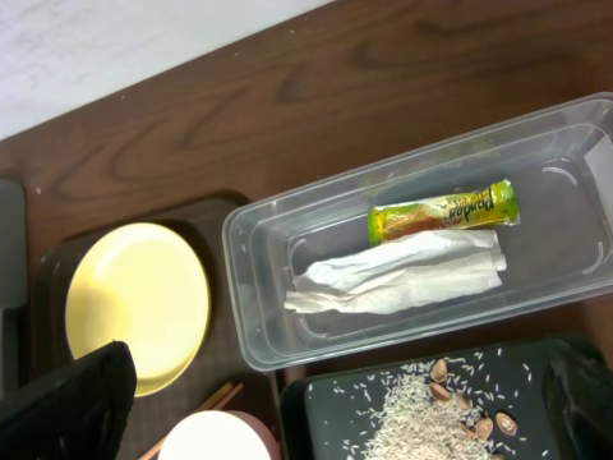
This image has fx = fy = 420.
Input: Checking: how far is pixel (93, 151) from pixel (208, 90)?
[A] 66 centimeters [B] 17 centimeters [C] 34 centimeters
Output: B
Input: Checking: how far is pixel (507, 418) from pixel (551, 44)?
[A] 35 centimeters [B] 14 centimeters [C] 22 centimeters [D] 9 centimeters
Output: A
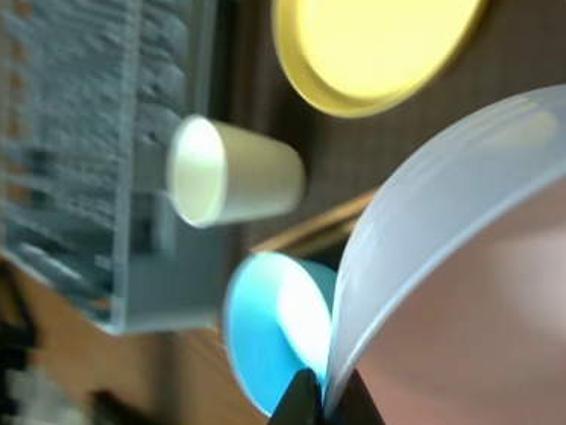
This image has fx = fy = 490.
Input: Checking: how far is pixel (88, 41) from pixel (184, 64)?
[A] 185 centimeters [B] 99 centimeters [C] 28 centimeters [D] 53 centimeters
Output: C
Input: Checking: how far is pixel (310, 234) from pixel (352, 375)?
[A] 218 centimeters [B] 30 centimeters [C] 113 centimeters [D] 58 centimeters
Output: B
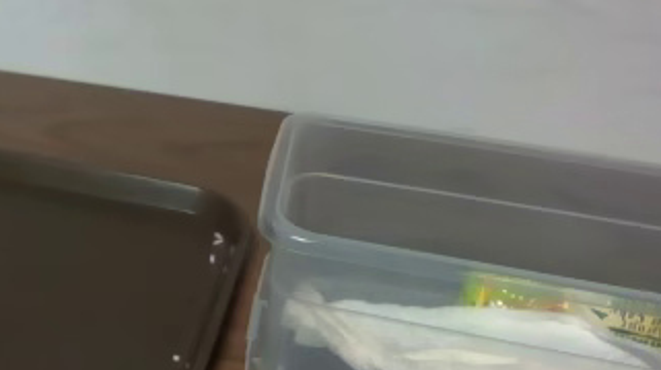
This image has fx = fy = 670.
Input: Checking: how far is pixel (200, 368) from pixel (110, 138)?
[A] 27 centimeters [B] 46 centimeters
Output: A
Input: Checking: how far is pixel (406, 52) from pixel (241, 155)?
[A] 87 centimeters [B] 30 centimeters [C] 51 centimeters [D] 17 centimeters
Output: D
